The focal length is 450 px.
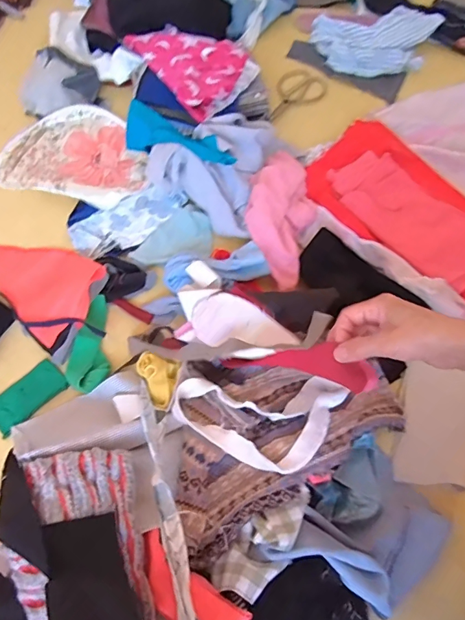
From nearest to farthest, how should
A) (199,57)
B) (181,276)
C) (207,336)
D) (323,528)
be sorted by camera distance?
(323,528) → (207,336) → (181,276) → (199,57)

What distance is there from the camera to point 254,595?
43.7cm

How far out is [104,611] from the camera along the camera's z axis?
34.8 cm

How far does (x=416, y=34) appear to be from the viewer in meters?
0.848

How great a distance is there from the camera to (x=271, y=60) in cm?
90.0

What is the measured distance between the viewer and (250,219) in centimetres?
66.8

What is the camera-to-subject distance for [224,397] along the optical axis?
0.525 meters

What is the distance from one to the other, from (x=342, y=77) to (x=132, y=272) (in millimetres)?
558

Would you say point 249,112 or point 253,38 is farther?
point 253,38

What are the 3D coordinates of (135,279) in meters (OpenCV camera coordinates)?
(-0.143, -0.044, 0.659)

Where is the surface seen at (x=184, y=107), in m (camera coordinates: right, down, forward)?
(-0.077, -0.323, 0.714)

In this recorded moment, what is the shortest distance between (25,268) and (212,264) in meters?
0.281

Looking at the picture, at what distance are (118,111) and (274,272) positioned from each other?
443mm

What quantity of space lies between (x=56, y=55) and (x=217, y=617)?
91.3cm

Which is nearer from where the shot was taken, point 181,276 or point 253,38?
point 181,276

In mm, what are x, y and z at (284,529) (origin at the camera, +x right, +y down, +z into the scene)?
(53, 224, 457)

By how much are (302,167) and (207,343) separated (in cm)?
34.8

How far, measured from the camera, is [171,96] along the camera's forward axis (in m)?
0.723

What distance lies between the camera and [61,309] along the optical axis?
2.036ft

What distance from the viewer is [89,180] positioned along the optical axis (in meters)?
0.749

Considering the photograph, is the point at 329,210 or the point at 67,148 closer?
the point at 329,210

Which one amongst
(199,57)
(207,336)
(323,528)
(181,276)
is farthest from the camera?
(199,57)

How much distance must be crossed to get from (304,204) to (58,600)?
57.7cm
